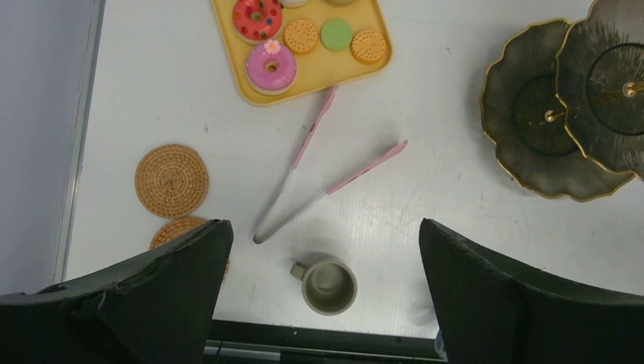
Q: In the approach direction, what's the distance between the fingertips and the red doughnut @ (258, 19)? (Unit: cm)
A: 37.7 centimetres along the approach axis.
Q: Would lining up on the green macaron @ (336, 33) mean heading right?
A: yes
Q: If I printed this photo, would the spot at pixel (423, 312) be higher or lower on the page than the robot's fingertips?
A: In the photo, the spot at pixel (423, 312) appears lower than the robot's fingertips.
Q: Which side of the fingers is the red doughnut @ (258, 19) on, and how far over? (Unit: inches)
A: It comes to 3.7 inches left.
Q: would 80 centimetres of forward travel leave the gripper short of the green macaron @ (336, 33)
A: no
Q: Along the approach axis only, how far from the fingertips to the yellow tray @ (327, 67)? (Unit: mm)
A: Close to 339 millimetres.
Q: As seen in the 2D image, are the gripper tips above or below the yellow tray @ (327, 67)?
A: The gripper tips appear below the yellow tray @ (327, 67) in the 2D image.
